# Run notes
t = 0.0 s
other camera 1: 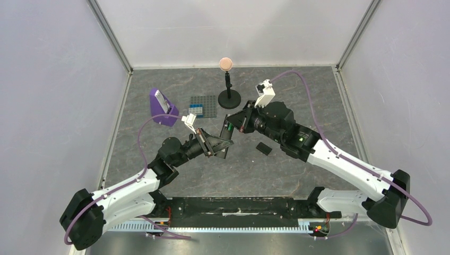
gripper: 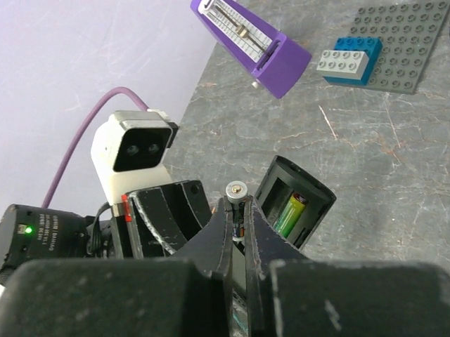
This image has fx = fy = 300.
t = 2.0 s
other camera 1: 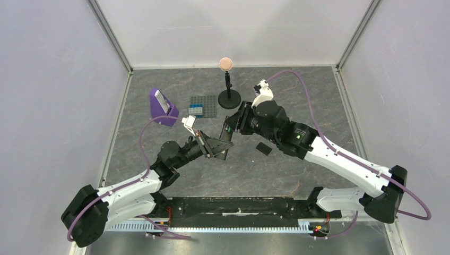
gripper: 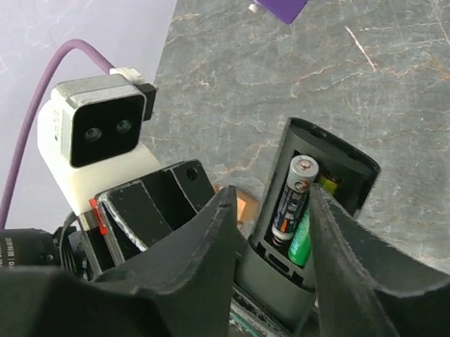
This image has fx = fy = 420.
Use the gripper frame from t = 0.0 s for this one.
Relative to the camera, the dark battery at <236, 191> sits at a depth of 13.6 cm.
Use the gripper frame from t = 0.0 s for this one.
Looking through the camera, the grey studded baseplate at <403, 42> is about 39.6 cm away.
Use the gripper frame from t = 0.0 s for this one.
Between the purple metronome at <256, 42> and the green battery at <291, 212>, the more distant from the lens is the purple metronome.
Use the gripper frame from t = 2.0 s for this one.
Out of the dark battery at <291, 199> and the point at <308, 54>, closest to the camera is the dark battery at <291, 199>.
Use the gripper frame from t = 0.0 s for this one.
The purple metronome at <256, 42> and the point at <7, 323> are 49.0 cm apart.
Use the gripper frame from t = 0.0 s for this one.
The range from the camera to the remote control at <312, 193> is 15.0 cm.
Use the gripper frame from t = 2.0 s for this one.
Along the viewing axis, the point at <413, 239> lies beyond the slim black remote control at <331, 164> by 23.4 cm.
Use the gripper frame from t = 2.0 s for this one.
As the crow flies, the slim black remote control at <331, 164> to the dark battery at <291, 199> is 2.3 cm.
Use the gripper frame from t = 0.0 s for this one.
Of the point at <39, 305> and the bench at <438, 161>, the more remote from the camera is the bench at <438, 161>.
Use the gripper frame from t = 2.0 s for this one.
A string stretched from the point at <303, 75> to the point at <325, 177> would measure 36.6 cm.
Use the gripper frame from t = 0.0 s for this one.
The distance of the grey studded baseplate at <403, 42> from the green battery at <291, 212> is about 37.2 cm.
